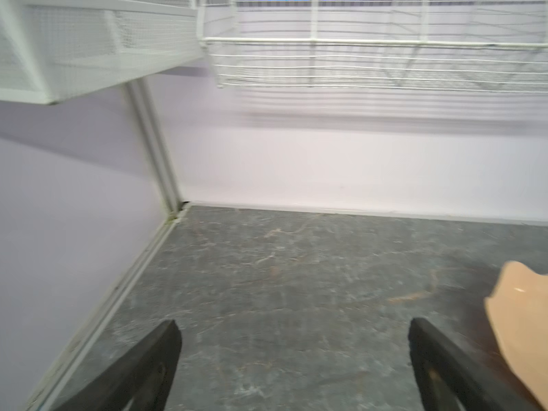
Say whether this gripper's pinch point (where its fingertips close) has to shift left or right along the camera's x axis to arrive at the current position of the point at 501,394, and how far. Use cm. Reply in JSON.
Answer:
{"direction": "right", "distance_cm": 5.2}

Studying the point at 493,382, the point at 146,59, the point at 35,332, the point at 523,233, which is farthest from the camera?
the point at 523,233

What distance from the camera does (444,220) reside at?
0.47 metres

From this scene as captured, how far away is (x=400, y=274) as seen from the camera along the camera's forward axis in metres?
0.37

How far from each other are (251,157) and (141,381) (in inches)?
17.64

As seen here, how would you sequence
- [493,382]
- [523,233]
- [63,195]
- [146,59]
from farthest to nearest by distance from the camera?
[523,233] → [63,195] → [146,59] → [493,382]

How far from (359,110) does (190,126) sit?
33.8 cm

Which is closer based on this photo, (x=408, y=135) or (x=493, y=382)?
(x=493, y=382)

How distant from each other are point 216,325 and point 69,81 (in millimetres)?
294

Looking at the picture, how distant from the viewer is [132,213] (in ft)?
1.51

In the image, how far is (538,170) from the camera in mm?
422

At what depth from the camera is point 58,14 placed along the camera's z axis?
160mm

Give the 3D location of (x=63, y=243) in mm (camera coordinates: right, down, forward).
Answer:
(-295, 50, 345)

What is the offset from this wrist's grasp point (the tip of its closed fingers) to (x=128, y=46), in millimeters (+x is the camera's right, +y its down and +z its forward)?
(-134, -182, 118)

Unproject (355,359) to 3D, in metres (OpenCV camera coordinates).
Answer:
(0.103, 0.180, 0.285)

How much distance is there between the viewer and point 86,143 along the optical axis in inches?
14.73

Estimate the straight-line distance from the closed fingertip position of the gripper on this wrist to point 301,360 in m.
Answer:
0.24

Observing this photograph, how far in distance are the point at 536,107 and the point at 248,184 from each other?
557 millimetres

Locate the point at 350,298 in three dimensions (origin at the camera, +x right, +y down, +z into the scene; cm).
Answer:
(11.8, 13.3, 34.8)

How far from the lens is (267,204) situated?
0.54 meters

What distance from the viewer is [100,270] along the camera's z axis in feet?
1.29

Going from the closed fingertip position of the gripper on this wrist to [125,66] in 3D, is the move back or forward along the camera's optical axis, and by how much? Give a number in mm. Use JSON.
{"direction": "forward", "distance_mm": 116}

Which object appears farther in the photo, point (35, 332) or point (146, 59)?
point (35, 332)

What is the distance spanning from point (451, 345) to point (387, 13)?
1.399ft

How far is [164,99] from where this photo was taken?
1.523 feet

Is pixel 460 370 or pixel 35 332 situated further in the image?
pixel 35 332
